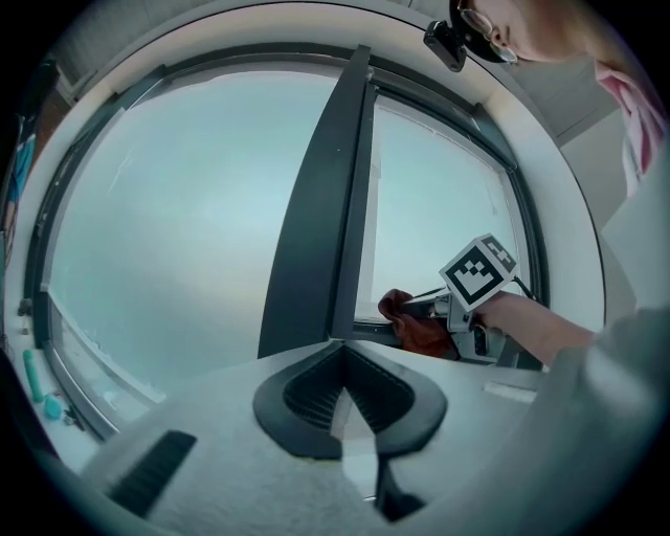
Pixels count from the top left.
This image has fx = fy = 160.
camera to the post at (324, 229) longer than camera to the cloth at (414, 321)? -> no
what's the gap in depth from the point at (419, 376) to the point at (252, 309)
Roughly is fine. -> 8 in
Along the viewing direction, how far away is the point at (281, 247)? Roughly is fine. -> 7 in
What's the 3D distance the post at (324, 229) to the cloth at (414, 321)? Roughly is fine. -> 8 in
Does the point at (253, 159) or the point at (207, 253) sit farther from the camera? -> the point at (253, 159)
